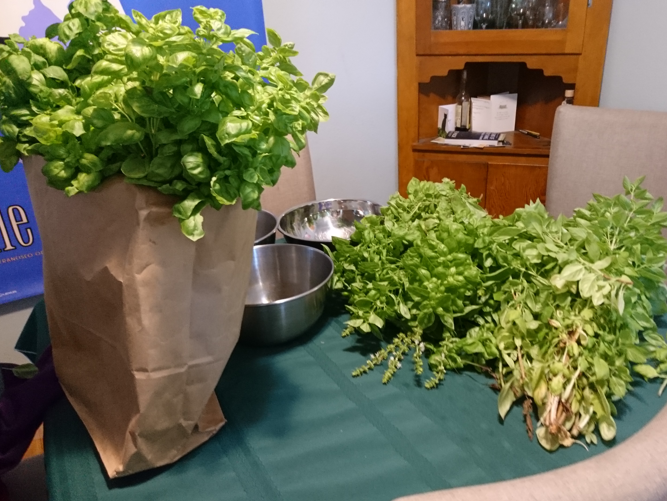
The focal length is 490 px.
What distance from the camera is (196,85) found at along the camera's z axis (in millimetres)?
464

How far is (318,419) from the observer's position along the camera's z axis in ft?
2.17

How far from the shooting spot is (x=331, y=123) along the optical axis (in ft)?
6.65

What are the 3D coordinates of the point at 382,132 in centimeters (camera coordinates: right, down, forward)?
(21, -50, 207)

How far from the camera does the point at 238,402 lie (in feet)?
2.32

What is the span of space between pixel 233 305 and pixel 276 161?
0.19m

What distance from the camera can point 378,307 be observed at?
2.51 feet

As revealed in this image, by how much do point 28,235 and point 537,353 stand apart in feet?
4.85

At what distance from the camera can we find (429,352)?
2.50 feet

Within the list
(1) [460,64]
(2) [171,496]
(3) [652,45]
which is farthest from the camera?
(1) [460,64]

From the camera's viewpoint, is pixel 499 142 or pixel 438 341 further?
pixel 499 142

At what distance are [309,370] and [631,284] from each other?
47 cm

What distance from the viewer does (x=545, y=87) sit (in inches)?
73.5

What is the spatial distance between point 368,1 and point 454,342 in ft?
5.23

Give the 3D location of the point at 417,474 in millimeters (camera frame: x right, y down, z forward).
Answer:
(99, 262, 566)

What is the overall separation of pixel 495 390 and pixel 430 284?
0.58 ft

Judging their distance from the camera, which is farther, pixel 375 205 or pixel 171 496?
pixel 375 205

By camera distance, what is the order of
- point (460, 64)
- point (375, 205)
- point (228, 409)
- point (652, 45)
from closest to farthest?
point (228, 409) < point (375, 205) < point (652, 45) < point (460, 64)

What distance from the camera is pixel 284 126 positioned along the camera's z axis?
50 centimetres

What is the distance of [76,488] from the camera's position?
598mm

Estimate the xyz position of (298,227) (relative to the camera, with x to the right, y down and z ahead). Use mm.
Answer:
(-83, -55, 1209)

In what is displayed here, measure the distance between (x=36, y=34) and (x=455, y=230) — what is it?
1.32 meters

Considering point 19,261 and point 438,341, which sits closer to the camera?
point 438,341
